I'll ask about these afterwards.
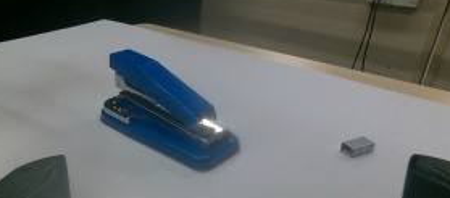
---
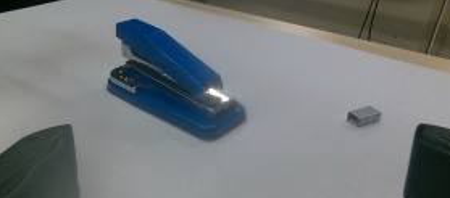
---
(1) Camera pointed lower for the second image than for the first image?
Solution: yes
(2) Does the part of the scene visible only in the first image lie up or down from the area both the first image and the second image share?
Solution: up
